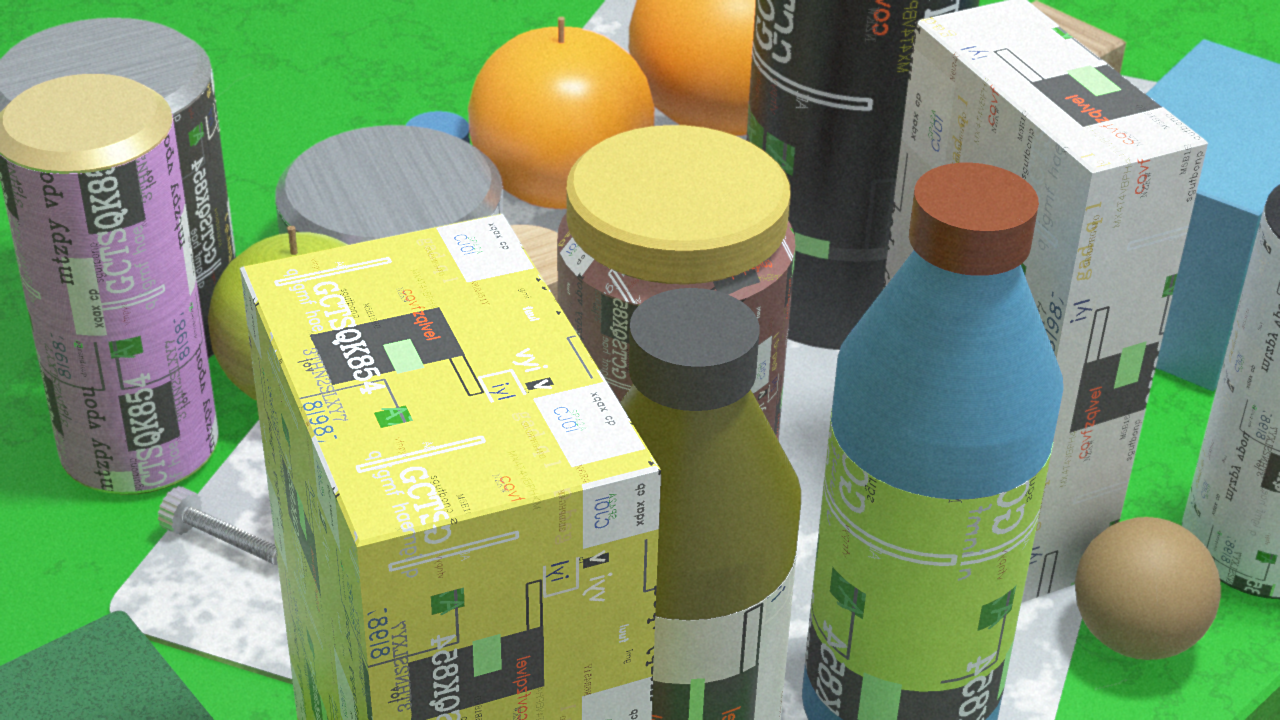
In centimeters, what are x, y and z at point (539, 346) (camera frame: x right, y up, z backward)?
(-2.2, 0.3, -43.6)

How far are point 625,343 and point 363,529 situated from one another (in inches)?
7.37

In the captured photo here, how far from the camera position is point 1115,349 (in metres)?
0.57

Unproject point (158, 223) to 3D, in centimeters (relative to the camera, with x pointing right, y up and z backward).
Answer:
(-14.6, 4.1, -59.9)

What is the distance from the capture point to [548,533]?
40.4 cm

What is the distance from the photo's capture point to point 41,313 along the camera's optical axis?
0.61 meters

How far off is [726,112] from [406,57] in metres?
0.17

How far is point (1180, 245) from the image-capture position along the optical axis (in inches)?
21.77

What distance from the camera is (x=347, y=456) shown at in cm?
40.6

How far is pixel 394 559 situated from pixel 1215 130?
0.42m

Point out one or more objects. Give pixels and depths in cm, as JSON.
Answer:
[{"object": "bolt", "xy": [191, 514], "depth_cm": 63.2}, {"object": "ball", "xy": [1147, 588], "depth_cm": 57.8}]

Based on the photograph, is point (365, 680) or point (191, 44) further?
point (191, 44)

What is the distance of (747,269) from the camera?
557mm

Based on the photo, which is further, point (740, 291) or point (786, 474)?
point (740, 291)

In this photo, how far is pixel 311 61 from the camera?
0.88 meters

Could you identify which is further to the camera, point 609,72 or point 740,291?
point 609,72

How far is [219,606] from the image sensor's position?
0.61 m

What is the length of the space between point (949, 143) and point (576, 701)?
226 mm
